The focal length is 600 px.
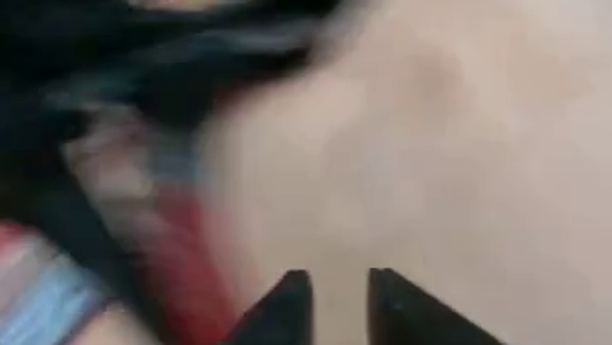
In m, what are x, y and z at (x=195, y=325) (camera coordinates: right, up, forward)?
(-0.027, -0.037, 0.139)

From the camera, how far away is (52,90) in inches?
5.29

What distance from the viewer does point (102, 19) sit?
0.141 m

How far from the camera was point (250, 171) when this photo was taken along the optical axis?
1.079 ft

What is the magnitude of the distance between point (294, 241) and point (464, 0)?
0.161 meters

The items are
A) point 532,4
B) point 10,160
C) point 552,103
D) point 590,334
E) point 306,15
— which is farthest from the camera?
point 532,4

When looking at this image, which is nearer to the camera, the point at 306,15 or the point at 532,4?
the point at 306,15

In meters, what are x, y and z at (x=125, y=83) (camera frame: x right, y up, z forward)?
(-0.045, 0.022, 0.147)

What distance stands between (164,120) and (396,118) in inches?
7.40

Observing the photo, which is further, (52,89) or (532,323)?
(532,323)

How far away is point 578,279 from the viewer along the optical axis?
0.253 metres

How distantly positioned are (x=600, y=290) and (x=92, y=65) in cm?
21.6

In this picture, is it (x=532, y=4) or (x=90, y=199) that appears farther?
(x=532, y=4)

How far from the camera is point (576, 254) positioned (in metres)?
0.258

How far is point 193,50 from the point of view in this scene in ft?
0.494

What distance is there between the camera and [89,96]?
0.144 m

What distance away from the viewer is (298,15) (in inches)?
7.02

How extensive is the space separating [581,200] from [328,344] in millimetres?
130

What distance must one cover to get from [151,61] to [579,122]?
0.700 ft

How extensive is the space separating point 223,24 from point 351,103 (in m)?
0.166

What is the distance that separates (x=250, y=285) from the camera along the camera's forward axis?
0.984ft

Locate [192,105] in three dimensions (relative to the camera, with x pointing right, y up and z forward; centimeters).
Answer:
(-2.9, 1.7, 14.8)

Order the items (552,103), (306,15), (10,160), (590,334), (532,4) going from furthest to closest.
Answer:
(532,4)
(552,103)
(590,334)
(306,15)
(10,160)
